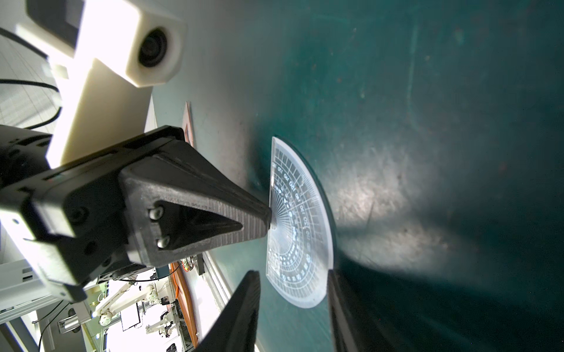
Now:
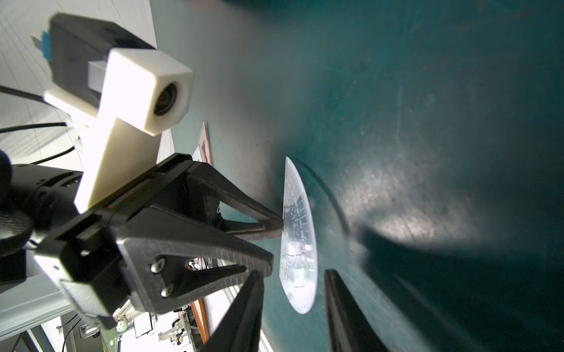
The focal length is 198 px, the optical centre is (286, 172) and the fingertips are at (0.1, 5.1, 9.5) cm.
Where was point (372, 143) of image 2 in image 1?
[375, 107]
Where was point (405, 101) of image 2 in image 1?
[421, 46]
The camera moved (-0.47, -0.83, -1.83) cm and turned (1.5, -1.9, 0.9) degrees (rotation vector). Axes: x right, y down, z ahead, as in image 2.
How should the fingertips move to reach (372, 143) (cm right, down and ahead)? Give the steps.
Same point in image 1: (375, 107)
Lens distortion: small
Without the rotation = (375, 107) rotated by (-1.5, 1.9, -0.9) degrees = (381, 110)
Parallax in y = 110 − 143 = -33 px
Pixels from centre = 110 − 172 = -62 px
Depth = (focal length × move down − pixels from centre × move ahead) ÷ parallax = (198 × (-0.83) − (-62) × (-1.83)) ÷ (-33) = (-164.34 − 113.46) ÷ (-33) = -277.8 ÷ (-33) = 8.4 cm
Right of the camera = (x − centre x) × depth ÷ focal length = (372 − 286) × 8.4 ÷ 198 = 3.6 cm
Down from the camera = (y − centre y) × depth ÷ focal length = (143 − 172) × 8.4 ÷ 198 = -1.2 cm
Offset = (right, down, depth) − fingertips = (3.6, -1.2, 8.4) − (0.1, 5.1, 9.5) = (3.5, -6.3, -1.1) cm
If I closed now, would that point be between the fingertips? no
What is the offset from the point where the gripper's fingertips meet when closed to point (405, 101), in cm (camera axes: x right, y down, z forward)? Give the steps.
Same point in image 1: (421, 46)
Lens distortion: small
Without the rotation = (421, 46) rotated by (-1.5, 1.9, -0.9) degrees = (427, 48)
Parallax in y = 48 − 101 = -53 px
Pixels from centre = 48 − 172 = -124 px
Depth = (focal length × move down − pixels from centre × move ahead) ÷ parallax = (198 × (-0.83) − (-124) × (-1.83)) ÷ (-53) = (-164.34 − 226.92) ÷ (-53) = -391.26 ÷ (-53) = 7.4 cm
Right of the camera ≈ 4.4 cm
Down from the camera ≈ -2.5 cm
Offset = (right, down, depth) − fingertips = (4.4, -2.5, 7.4) − (0.1, 5.1, 9.5) = (4.3, -7.6, -2.1) cm
If I closed now, would that point be between the fingertips? no
